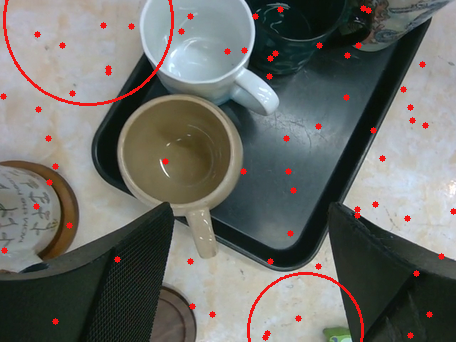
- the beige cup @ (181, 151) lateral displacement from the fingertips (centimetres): left 6.9
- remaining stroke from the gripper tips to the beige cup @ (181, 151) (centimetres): 13.3
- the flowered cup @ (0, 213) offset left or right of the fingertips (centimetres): left 16.8
